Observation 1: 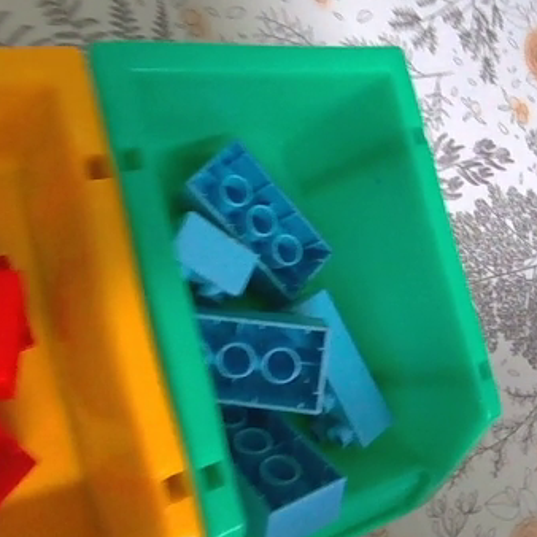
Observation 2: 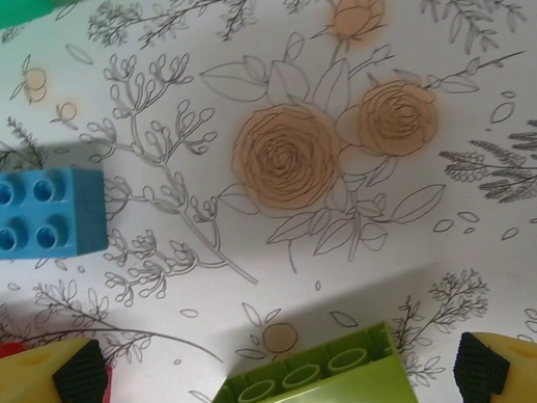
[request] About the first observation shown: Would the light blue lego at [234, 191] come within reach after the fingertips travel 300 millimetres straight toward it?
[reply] yep
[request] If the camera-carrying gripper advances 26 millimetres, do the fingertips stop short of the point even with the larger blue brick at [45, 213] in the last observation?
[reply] yep
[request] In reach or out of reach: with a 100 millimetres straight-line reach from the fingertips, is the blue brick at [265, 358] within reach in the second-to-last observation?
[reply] nope
